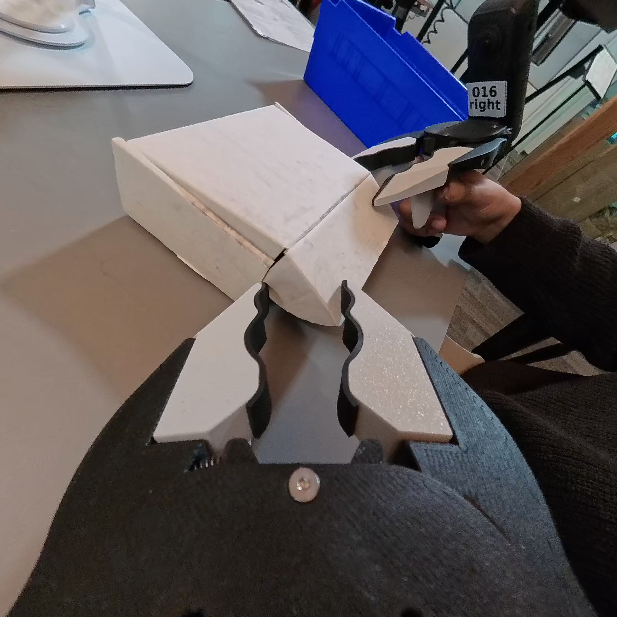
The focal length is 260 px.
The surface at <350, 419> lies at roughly 2.9 inches from the camera.
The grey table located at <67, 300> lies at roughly 5.5 inches from the camera.
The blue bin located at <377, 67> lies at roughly 13.4 inches from the camera.
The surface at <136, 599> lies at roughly 1.5 inches from the camera.
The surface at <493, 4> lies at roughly 7.8 inches from the camera.
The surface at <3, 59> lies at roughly 7.3 inches from the camera.
